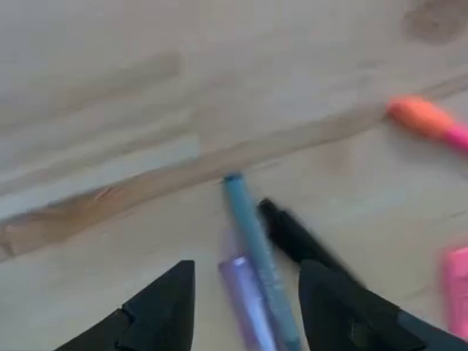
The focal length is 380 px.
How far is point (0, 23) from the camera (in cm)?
13.0
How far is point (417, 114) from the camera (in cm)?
15.2
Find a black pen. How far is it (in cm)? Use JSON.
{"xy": [293, 239], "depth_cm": 15.5}
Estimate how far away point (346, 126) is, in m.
0.153
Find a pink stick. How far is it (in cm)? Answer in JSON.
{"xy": [459, 135], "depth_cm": 15.5}
